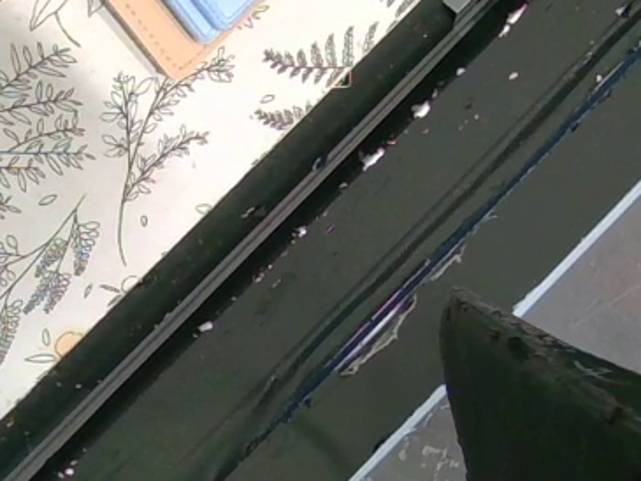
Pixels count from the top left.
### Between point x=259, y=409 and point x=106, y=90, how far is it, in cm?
14.7 centimetres

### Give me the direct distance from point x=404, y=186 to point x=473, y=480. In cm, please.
17.5 centimetres

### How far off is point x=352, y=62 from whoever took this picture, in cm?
26.3 centimetres

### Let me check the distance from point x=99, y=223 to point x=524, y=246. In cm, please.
19.2 centimetres

